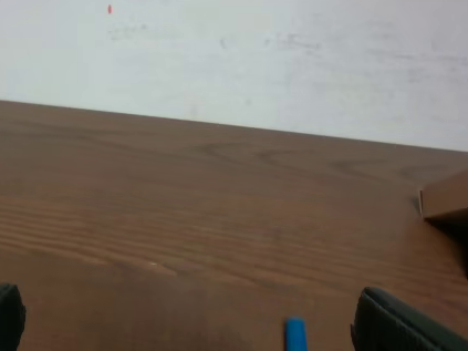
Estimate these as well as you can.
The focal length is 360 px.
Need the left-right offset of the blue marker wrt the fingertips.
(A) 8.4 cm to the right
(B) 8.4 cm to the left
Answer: A
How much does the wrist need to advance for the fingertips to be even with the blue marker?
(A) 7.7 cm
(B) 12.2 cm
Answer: B
